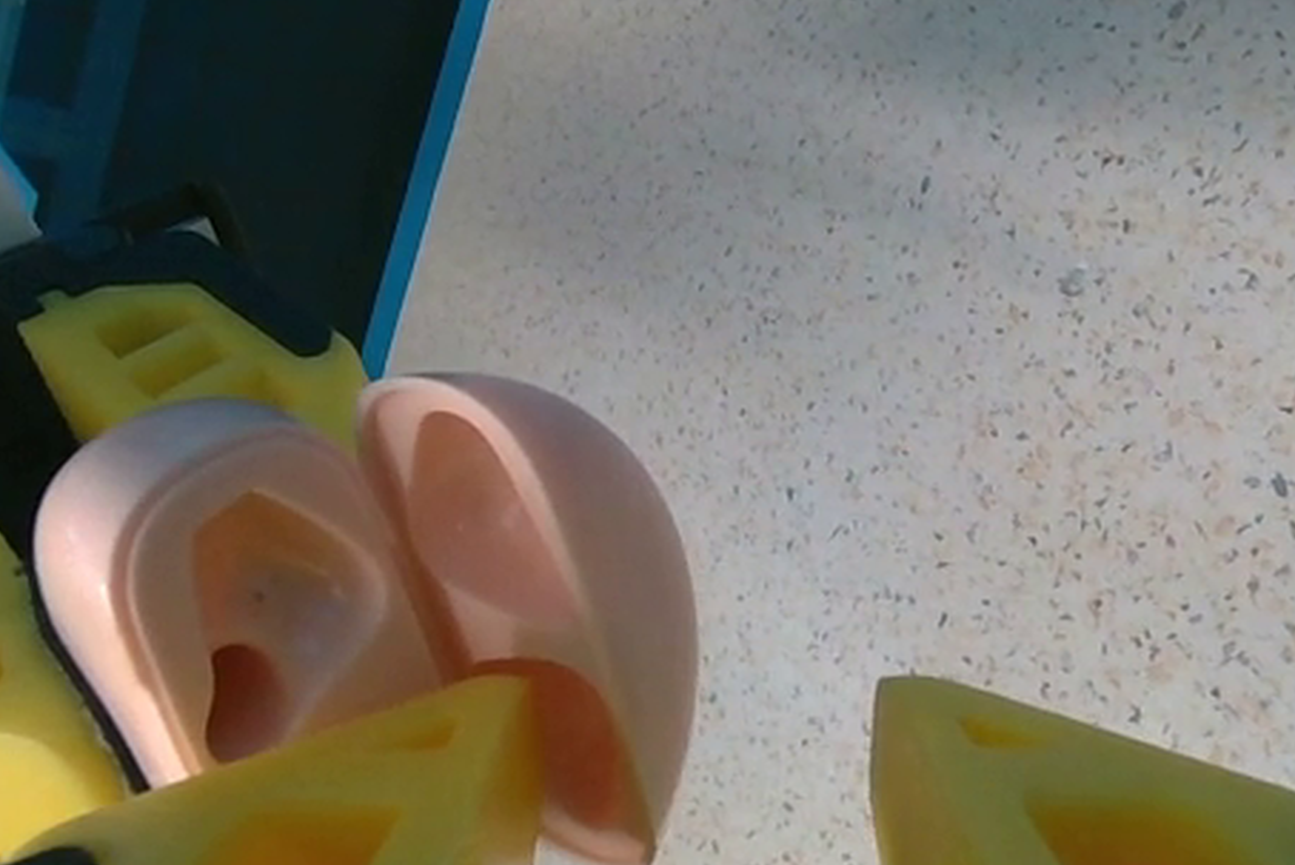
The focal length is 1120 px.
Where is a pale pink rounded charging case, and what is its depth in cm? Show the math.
Position in the image: (255, 586)
Edges: (38, 530), (698, 647)
Span in the image = sqrt((698 - 38)^2 + (647 - 530)^2) = 670 px
Physical span: about 5.2 cm
Depth = focal length * physical span / span in the image = 1120 * 5.2 / 670 = 8.7 cm
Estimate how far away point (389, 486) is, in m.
0.096
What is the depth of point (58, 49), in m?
0.618
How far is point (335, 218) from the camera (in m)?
0.719
